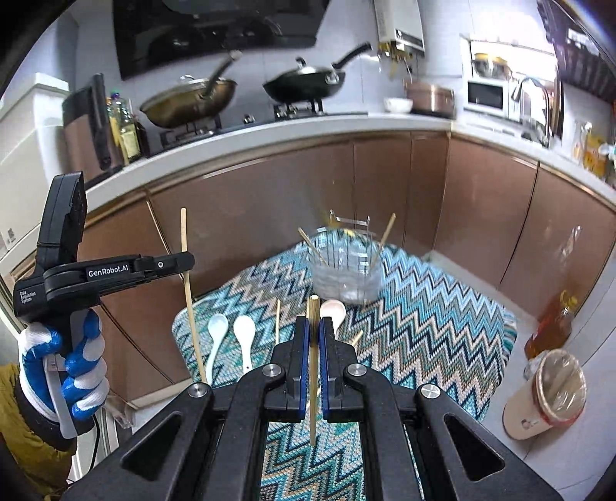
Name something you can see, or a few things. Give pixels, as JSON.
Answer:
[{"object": "clear glass holder", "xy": [347, 274]}, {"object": "pinkish spoon", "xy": [333, 310]}, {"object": "paper bin", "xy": [551, 397]}]

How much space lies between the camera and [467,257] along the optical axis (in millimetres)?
1045

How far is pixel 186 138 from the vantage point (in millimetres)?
590

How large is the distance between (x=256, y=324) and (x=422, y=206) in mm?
880

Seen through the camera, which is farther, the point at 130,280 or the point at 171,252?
the point at 171,252

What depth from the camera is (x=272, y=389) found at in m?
0.071

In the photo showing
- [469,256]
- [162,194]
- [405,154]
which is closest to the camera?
[162,194]

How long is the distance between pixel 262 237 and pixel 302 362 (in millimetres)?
569

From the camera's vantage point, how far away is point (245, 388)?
0.215 ft

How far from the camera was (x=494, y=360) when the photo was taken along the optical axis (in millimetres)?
319

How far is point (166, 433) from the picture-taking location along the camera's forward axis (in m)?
0.044

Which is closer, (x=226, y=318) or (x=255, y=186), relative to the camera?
(x=226, y=318)

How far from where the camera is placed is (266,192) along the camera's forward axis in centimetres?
56.8

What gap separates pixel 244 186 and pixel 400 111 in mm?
1102

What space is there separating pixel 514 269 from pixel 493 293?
19.4 cm

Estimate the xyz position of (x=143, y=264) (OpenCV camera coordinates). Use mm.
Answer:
(-130, 2, 148)

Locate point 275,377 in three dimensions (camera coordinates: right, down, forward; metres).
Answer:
(-0.013, 0.039, 0.073)

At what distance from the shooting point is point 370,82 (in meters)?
1.106
